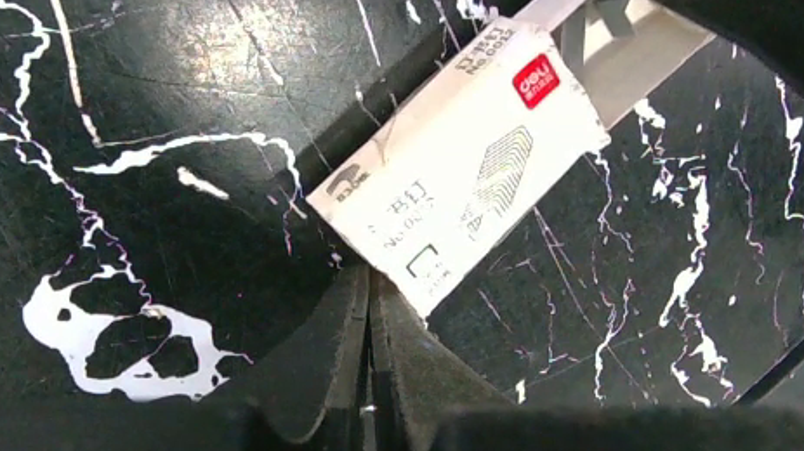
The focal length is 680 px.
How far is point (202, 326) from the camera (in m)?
0.138
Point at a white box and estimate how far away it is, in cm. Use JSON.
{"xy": [467, 155], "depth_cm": 12.9}
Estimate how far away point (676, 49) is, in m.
0.145
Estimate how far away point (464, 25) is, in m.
0.138
